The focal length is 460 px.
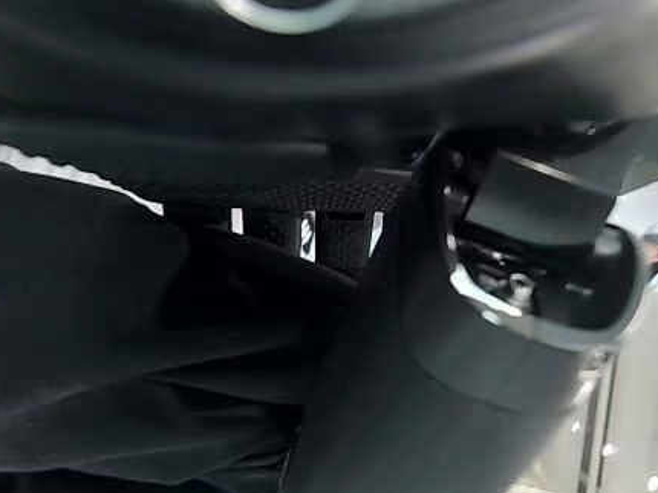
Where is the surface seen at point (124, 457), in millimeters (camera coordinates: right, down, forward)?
(-39, 41, 85)

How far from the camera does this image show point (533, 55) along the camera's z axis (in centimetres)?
4.8

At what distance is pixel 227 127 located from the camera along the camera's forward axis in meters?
0.06

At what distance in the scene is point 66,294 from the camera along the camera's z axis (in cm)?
8.4

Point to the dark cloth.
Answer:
[42, 360]

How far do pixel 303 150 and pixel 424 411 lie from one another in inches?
1.47

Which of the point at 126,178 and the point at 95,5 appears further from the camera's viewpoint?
the point at 126,178

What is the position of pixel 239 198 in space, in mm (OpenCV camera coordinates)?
(-17, -9, 90)

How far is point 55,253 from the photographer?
8.6 centimetres

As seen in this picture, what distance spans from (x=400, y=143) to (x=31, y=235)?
0.230 ft

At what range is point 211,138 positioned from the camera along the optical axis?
59 mm

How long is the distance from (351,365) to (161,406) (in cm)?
4.2

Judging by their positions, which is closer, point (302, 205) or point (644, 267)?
point (644, 267)

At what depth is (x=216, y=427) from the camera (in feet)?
0.28

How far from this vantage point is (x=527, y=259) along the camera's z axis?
2.41 inches

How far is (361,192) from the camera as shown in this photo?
0.287 feet
